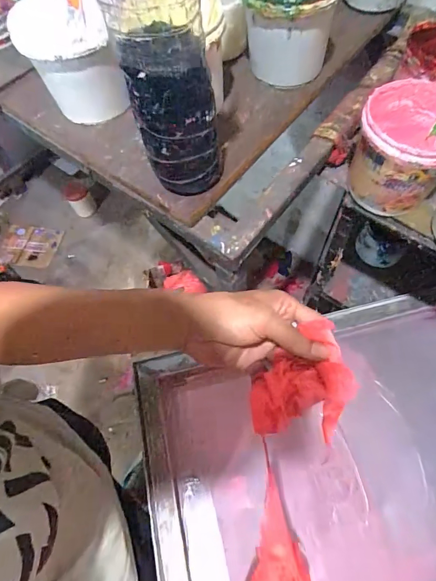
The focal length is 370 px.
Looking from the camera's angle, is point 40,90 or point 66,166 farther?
point 66,166

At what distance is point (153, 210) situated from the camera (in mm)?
477

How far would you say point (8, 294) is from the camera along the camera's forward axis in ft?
1.248

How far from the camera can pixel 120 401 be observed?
1.423 meters

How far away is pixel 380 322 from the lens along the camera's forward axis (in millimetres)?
734

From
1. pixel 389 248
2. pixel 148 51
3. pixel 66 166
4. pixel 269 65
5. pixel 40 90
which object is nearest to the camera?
pixel 148 51

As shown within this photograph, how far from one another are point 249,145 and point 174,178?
130 mm

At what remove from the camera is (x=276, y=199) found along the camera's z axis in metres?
0.460

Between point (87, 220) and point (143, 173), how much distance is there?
1438 millimetres

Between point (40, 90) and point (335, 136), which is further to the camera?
point (40, 90)

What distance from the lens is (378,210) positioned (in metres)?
0.495

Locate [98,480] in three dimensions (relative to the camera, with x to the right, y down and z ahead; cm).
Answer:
(-15.3, 24.3, 52.4)

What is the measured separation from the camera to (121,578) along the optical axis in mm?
514

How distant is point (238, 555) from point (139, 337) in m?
0.423

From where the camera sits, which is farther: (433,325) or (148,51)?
(433,325)

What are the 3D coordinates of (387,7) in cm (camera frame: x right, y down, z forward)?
(28.7, -47.8, 57.0)

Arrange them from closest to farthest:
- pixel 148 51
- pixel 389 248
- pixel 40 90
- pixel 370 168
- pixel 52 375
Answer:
pixel 148 51
pixel 370 168
pixel 40 90
pixel 389 248
pixel 52 375

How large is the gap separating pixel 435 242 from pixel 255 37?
366 millimetres

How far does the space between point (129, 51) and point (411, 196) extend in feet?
1.214

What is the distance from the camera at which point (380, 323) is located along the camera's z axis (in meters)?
0.736

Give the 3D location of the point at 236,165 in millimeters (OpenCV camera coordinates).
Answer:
(24, -161, 462)

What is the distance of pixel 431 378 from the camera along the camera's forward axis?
74.9cm

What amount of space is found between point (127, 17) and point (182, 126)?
9.8 cm
